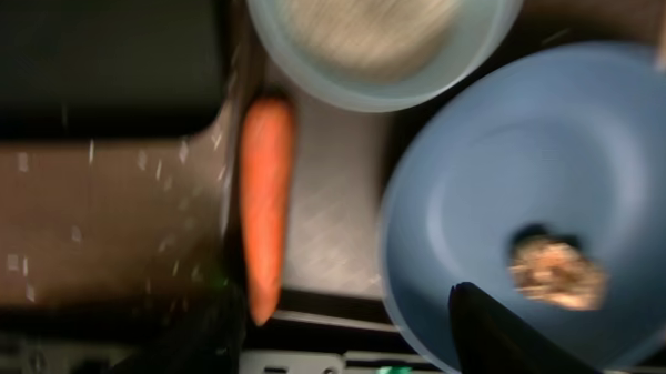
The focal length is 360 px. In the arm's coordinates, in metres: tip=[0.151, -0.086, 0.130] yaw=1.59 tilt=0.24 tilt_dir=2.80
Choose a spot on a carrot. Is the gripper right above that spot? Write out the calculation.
Carrot: at (270, 125)
Spot straight below the gripper: (327, 176)
Gap right in the picture ≈ -0.032 m
Gap up in the picture ≈ 0.034 m
Picture right, in the arm's axes = (cos(yaw), sin(yaw)) = (cos(1.59), sin(1.59)) = (-0.019, 1.000)
Picture up, in the arm's axes = (-sin(yaw), cos(yaw)) = (-1.000, -0.019)
Move = gap right * picture right + gap up * picture up = -0.032 * (-0.019, 1.000) + 0.034 * (-1.000, -0.019) = (-0.033, -0.033) m
Goal = tip + move = (0.151, -0.086) + (-0.033, -0.033) = (0.118, -0.119) m
Distance to move = sqrt((-0.033)^2 + (-0.033)^2) = 0.047 m
Lined up (within 0.02 m)? 0.047 >= 0.02, so no
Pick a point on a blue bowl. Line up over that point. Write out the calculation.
Blue bowl: at (558, 150)
Spot straight below the gripper: (327, 176)
Gap right in the picture ≈ 0.150 m
Gap up in the picture ≈ 0.018 m
Picture right, in the arm's axes = (cos(yaw), sin(yaw)) = (cos(1.59), sin(1.59)) = (-0.019, 1.000)
Picture up, in the arm's axes = (-sin(yaw), cos(yaw)) = (-1.000, -0.019)
Move = gap right * picture right + gap up * picture up = 0.150 * (-0.019, 1.000) + 0.018 * (-1.000, -0.019) = (-0.021, 0.150) m
Goal = tip + move = (0.151, -0.086) + (-0.021, 0.150) = (0.130, 0.064) m
Distance to move = sqrt((-0.021)^2 + 0.150^2) = 0.151 m
Lined up before the move (within 0.02 m)? 0.151 >= 0.02, so no
